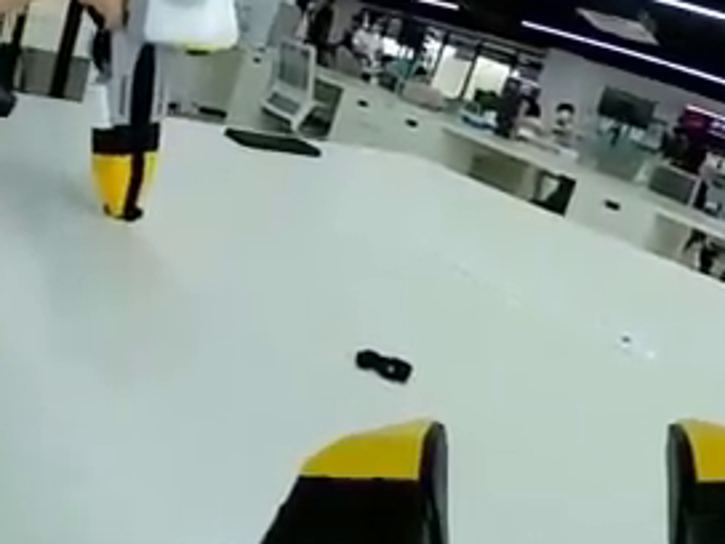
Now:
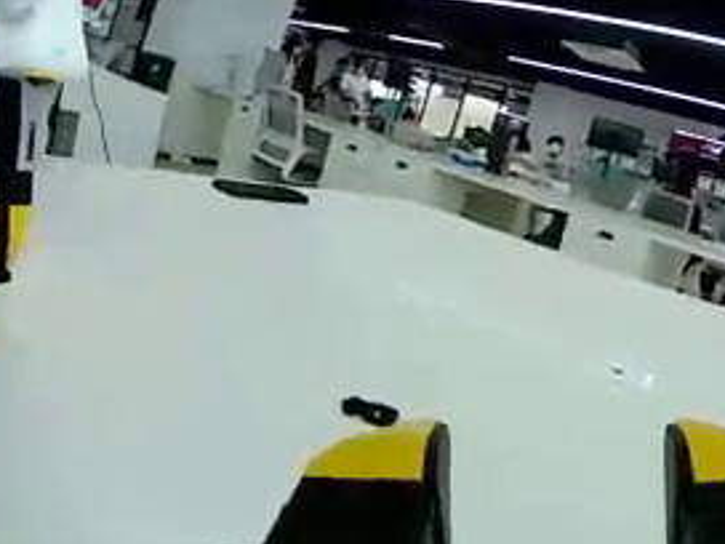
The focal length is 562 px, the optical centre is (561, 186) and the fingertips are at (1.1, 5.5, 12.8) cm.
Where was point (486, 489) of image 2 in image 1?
[489, 462]
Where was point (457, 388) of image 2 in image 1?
[468, 351]
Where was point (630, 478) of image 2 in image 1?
[633, 452]
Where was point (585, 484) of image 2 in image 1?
[588, 456]
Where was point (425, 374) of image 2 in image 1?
[435, 334]
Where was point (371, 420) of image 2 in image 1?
[385, 376]
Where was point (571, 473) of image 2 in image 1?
[575, 444]
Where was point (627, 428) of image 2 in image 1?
[632, 400]
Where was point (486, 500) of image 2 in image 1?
[488, 475]
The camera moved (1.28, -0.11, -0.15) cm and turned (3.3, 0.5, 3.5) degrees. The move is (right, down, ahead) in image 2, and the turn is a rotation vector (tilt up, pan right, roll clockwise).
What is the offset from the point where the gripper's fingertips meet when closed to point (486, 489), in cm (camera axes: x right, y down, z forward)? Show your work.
In image 1: (489, 462)
Lens distortion: too large to triangulate
Depth: about 24.5 cm
Right of the camera: about -3.7 cm
Down from the camera: about 14.9 cm
Offset = (right, down, depth) - fingertips = (-3.7, 14.9, 24.5) - (1.1, 5.5, 12.8) = (-4.8, 9.4, 11.7) cm
If I closed now, would that point be between the fingertips? no
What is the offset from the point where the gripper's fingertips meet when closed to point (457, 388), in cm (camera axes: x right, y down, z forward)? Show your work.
In image 1: (468, 351)
Lens distortion: too large to triangulate
Depth: about 35.5 cm
Right of the camera: about -7.0 cm
Down from the camera: about 13.5 cm
Offset = (right, down, depth) - fingertips = (-7.0, 13.5, 35.5) - (1.1, 5.5, 12.8) = (-8.1, 8.0, 22.7) cm
If I closed now, would that point be between the fingertips? no
